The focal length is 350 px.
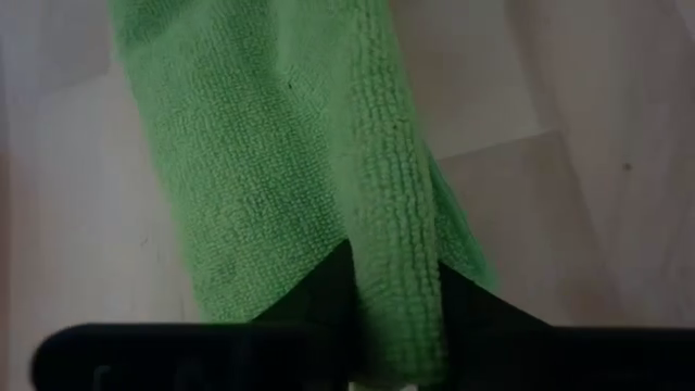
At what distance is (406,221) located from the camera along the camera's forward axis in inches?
3.10

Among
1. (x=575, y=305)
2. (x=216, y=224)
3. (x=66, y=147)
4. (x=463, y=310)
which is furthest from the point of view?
(x=66, y=147)

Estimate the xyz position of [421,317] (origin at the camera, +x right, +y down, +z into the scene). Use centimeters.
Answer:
(1.4, 2.4, 7.1)

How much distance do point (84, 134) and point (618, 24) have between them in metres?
0.228

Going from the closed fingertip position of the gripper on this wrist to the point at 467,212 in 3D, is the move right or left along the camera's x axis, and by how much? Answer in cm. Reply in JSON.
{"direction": "right", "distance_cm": 3.0}

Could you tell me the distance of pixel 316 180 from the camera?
0.125 m

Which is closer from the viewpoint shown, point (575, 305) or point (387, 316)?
point (387, 316)

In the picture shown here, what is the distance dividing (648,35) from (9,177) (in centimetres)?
28.1

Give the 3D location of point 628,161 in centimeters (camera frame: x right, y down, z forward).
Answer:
(9.0, -1.2, 11.3)

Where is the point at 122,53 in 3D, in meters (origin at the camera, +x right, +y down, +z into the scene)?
(-0.103, -0.065, 0.157)

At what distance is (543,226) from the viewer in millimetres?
115

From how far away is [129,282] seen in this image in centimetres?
14.8

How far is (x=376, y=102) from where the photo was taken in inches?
3.47

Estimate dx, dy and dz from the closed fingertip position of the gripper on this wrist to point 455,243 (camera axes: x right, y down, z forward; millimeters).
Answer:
(24, -4, 4)

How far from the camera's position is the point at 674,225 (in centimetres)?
10.7

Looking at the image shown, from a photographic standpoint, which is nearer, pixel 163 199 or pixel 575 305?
pixel 575 305

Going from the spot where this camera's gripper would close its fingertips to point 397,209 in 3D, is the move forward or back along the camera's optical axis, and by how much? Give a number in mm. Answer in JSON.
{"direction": "back", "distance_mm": 30}

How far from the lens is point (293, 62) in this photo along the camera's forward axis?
0.130m

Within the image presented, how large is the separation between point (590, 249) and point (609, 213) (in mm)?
13

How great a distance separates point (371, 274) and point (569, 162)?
0.084m

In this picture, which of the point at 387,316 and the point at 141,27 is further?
the point at 141,27

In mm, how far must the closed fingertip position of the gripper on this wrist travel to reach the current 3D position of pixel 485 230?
38

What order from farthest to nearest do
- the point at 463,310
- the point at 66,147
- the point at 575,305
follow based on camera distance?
the point at 66,147 → the point at 575,305 → the point at 463,310

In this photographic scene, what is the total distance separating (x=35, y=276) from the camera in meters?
0.160

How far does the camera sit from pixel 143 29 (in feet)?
0.501

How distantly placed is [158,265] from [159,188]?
33 mm

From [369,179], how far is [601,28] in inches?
4.19
